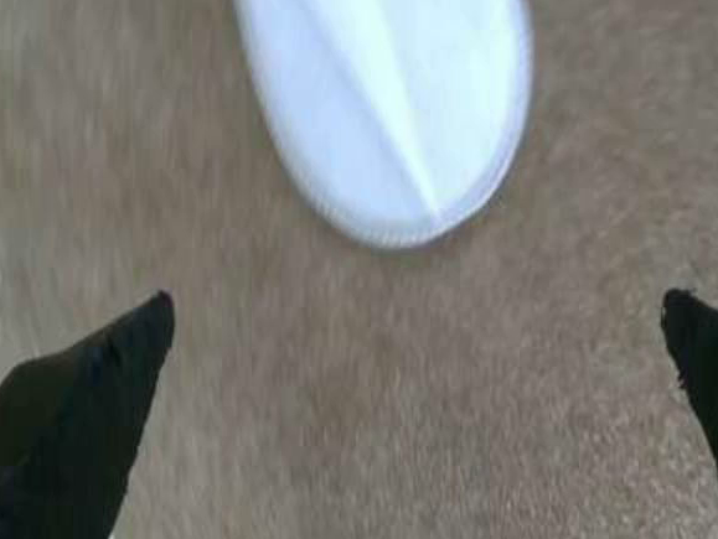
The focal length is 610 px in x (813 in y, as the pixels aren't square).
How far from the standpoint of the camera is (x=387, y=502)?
0.243 m

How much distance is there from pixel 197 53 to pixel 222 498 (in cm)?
14.1

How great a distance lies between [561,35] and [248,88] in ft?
0.424

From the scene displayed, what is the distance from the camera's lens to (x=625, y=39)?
0.245 m

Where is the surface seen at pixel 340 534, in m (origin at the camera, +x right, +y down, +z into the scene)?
(-0.008, 0.082, 0.244)

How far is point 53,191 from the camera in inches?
10.40

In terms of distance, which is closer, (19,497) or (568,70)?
(19,497)

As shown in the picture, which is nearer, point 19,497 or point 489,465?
point 19,497

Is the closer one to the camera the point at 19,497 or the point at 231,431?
the point at 19,497

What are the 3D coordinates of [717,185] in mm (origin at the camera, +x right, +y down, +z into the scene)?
(142, -25, 239)

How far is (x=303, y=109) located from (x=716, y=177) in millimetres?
166

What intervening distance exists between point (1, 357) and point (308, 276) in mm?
136

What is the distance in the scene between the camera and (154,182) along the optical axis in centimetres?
26.0

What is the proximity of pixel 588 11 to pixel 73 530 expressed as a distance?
9.25 inches

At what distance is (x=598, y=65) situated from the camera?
24.6cm

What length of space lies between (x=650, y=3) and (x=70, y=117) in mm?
244

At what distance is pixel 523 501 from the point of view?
0.781 ft

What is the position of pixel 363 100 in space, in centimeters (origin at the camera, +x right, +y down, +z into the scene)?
(0.2, -5.0, 24.6)

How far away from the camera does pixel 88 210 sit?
10.32 inches

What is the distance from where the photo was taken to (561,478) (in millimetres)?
237

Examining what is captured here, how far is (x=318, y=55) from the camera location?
0.249m
